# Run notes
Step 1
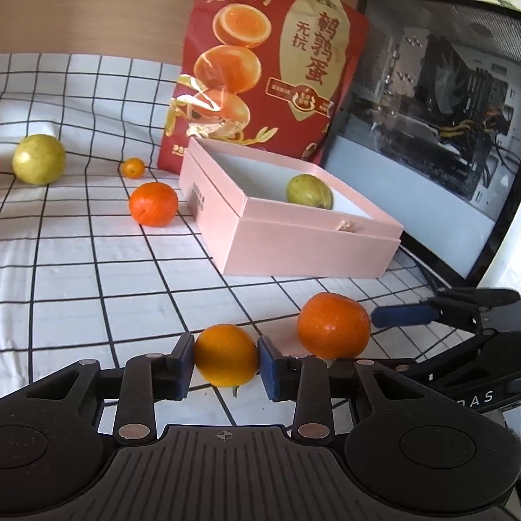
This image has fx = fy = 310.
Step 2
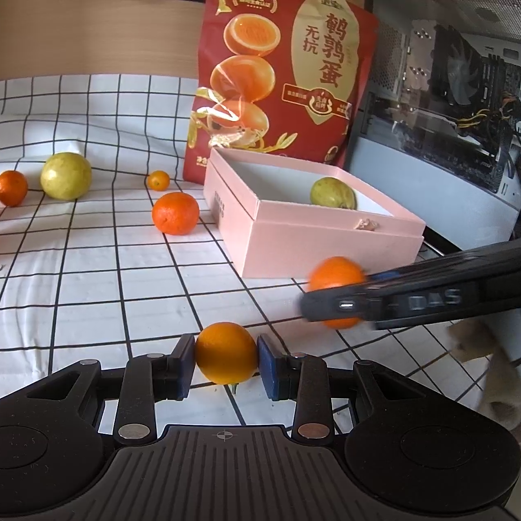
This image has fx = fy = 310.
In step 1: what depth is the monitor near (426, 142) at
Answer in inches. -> Estimated at 14 inches.
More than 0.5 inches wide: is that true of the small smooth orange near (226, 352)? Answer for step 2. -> Yes
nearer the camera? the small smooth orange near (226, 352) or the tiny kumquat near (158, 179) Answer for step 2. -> The small smooth orange is nearer the lens.
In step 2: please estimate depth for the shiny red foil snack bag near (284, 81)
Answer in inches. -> Approximately 14 inches.
